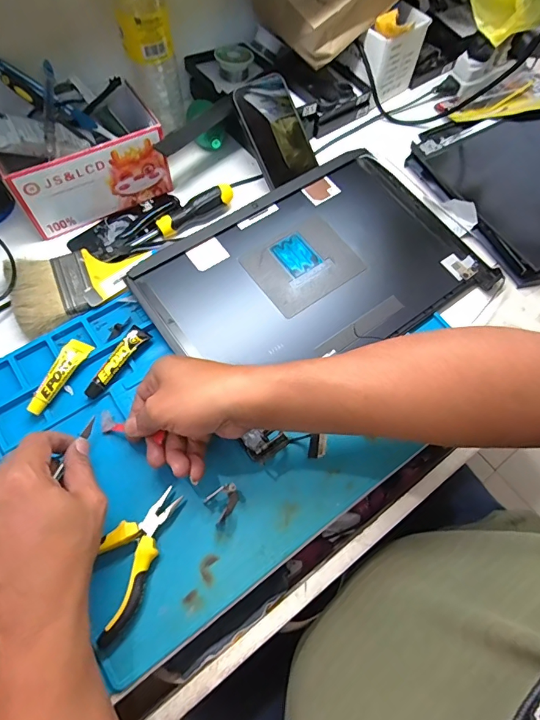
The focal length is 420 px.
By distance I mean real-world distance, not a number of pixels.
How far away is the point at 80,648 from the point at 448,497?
0.445m

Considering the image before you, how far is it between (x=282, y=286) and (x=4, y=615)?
37.2 centimetres

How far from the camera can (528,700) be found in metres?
0.195

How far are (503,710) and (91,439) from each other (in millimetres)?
359

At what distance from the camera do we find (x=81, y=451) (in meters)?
0.368

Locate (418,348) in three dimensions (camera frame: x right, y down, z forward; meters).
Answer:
(0.110, -0.009, 0.313)

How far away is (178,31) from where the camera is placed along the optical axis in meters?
0.597

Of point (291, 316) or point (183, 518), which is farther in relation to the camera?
point (291, 316)

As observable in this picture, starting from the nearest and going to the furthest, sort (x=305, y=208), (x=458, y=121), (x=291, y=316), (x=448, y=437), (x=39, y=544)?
(x=39, y=544) → (x=448, y=437) → (x=291, y=316) → (x=305, y=208) → (x=458, y=121)

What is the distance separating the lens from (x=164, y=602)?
1.158 feet

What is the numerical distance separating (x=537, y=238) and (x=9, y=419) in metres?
0.878

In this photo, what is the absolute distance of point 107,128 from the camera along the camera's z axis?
0.511 metres

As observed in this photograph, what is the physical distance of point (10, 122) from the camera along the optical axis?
0.446 metres

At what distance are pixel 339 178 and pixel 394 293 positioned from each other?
0.573 feet

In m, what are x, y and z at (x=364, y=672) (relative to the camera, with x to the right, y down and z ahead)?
(0.065, 0.212, 0.288)

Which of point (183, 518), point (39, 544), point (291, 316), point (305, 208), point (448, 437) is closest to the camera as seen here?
point (39, 544)

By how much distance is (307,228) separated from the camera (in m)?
0.517

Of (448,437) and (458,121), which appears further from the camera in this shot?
(458,121)

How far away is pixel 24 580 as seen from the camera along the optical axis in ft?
0.896

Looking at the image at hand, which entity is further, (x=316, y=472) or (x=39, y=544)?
(x=316, y=472)

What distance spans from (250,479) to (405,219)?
0.371m

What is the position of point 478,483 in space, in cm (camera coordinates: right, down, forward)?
(29.4, 17.4, 59.7)

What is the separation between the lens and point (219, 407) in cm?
32.2
